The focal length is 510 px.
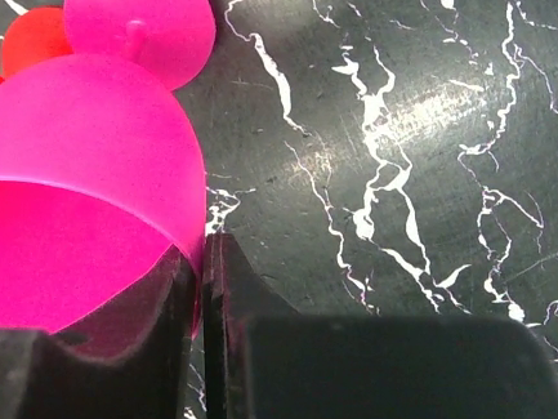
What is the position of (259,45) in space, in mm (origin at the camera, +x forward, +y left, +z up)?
(272, 11, 89)

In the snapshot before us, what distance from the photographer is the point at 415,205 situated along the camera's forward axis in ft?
1.00

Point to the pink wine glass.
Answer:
(49, 194)

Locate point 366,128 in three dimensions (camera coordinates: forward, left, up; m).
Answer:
(0.287, -0.048, 0.045)

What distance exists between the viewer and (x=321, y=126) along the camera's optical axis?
28.9 cm

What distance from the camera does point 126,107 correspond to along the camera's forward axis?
13.4cm

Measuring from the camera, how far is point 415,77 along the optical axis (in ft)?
0.89

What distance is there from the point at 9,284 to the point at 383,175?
211 mm

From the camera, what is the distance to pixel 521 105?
273 mm

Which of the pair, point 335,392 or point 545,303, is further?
point 545,303

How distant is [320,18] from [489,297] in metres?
0.20

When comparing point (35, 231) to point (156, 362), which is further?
point (35, 231)

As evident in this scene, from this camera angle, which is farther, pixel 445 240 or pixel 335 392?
pixel 445 240

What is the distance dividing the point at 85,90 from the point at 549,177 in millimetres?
254

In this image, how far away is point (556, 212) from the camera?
11.75 inches

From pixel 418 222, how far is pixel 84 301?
210 millimetres

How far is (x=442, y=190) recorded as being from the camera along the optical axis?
29.9 centimetres

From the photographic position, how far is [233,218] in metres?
0.32
